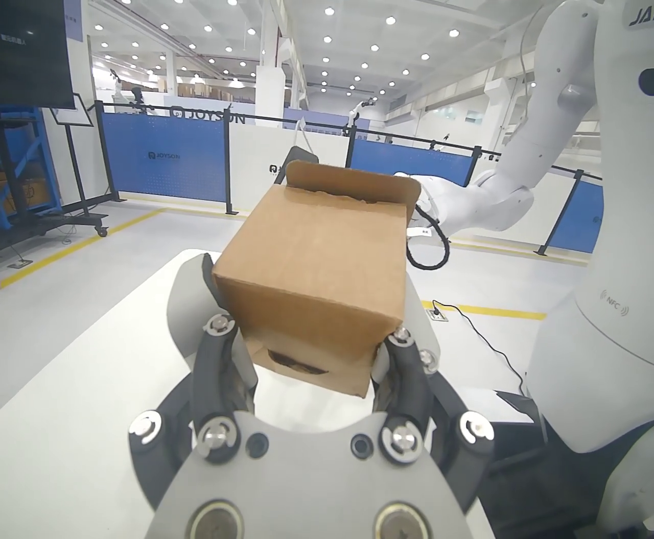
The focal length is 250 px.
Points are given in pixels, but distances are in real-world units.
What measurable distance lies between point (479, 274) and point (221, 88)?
5793mm

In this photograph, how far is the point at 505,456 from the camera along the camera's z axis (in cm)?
59.0

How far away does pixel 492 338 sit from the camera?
153.5 cm

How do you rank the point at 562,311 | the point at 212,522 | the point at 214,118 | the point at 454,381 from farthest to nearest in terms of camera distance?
the point at 214,118 > the point at 454,381 > the point at 562,311 > the point at 212,522

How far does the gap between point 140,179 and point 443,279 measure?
3.741 metres

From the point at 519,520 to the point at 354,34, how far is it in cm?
691.1

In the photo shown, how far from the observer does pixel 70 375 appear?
320 mm

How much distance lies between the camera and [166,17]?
12.772ft

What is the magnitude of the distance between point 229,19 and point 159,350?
20.519ft

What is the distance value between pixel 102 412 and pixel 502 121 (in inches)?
231.33

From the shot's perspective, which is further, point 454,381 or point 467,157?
point 467,157

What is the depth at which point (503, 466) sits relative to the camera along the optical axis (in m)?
0.562

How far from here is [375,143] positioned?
276.3 cm

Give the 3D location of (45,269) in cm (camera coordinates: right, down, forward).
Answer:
(-185.6, -3.1, 156.8)

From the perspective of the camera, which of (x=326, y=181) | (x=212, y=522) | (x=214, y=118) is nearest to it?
(x=212, y=522)

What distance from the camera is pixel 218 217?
3.056m

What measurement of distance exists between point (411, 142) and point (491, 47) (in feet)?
11.883

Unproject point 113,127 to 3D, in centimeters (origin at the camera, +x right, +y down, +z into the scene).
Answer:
(-237.8, -175.7, 274.9)

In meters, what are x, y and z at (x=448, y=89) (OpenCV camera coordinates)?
(2.839, -3.873, 4.866)

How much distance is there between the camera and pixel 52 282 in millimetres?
1462

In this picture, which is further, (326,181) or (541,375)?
(541,375)

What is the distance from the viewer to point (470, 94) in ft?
14.958

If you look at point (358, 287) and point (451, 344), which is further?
point (451, 344)
